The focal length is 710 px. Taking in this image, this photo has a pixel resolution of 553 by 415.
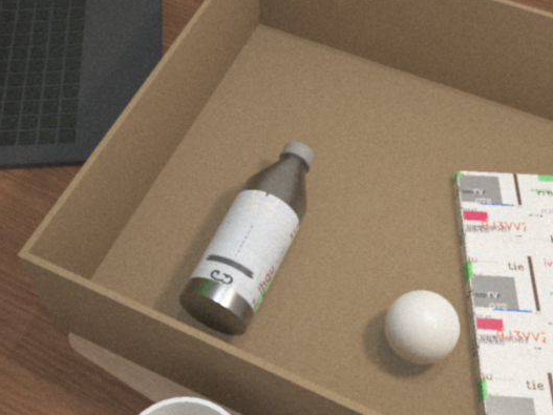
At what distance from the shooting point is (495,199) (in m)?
0.652

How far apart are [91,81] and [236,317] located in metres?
0.316

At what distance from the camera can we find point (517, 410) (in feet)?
1.800

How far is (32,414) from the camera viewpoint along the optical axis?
546mm

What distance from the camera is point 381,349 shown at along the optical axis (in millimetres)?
585

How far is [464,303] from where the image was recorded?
0.611 meters

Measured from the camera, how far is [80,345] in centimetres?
57.8

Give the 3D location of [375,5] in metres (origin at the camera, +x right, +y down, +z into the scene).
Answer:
(0.095, -0.196, 0.700)

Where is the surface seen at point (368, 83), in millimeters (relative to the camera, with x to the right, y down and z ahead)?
(95, -127, 742)

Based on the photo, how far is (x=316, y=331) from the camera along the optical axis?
591mm

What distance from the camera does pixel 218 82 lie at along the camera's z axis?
73.0 cm

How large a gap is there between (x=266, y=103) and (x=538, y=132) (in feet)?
0.881
